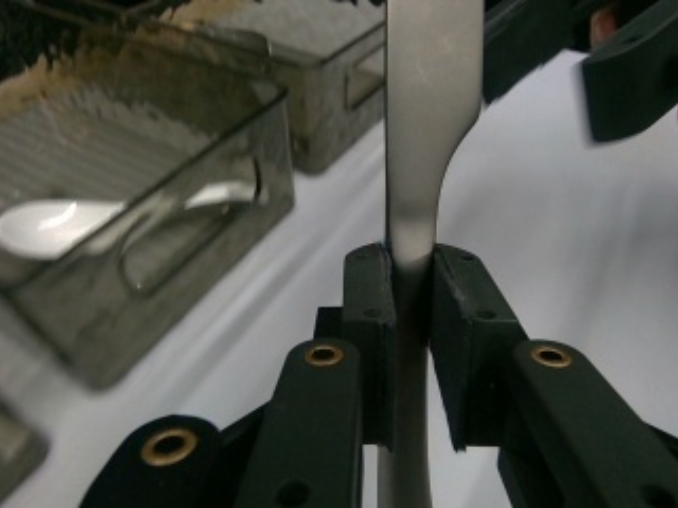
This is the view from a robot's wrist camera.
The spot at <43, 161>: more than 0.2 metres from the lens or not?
yes
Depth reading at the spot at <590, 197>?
Its depth is about 0.291 metres.
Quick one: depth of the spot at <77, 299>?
Maybe 0.173 metres.
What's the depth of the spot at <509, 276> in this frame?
Somewhere near 0.249 metres.
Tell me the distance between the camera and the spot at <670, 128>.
0.344 metres, roughly.
